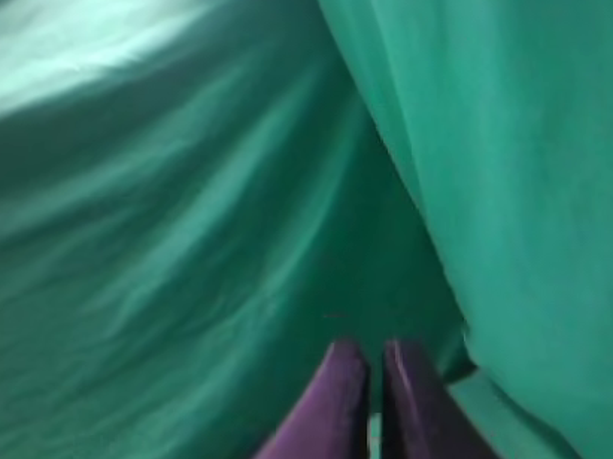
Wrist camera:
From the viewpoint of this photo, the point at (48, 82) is 65.6cm away.
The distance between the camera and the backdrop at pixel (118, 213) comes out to 70.0cm.
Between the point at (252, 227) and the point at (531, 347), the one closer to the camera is the point at (531, 347).
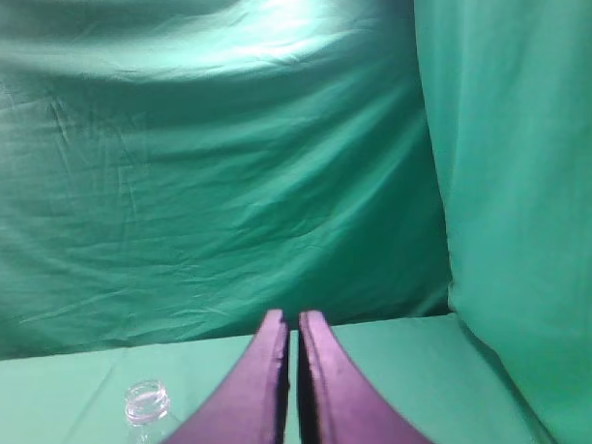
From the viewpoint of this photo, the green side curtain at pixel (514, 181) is 42.8cm away.
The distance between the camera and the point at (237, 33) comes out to 66.7cm.
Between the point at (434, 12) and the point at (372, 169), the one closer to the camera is the point at (434, 12).
